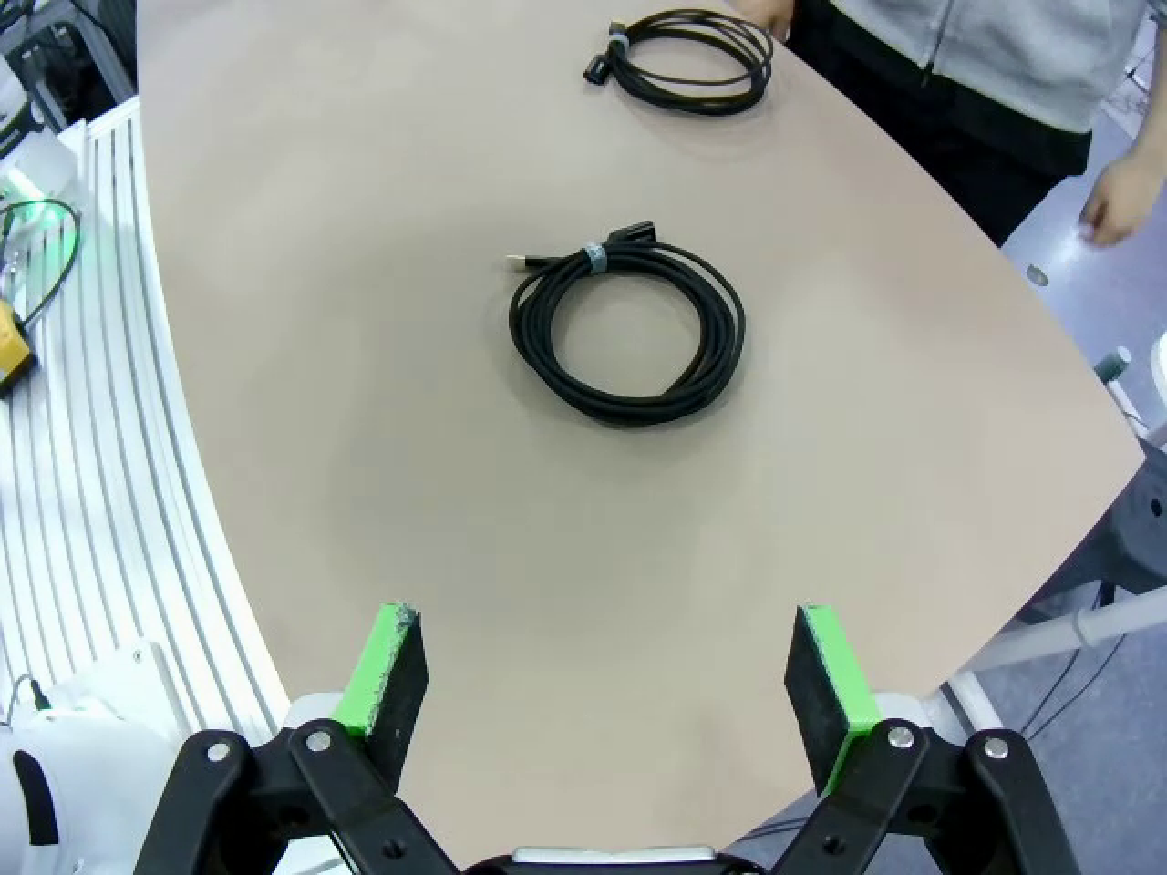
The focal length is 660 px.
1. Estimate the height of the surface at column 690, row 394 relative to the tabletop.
It's 1.5 centimeters up.
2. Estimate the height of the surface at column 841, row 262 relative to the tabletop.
Its height is 0.0 centimeters.
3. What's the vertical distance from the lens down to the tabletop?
The camera is at 34.6 centimeters.
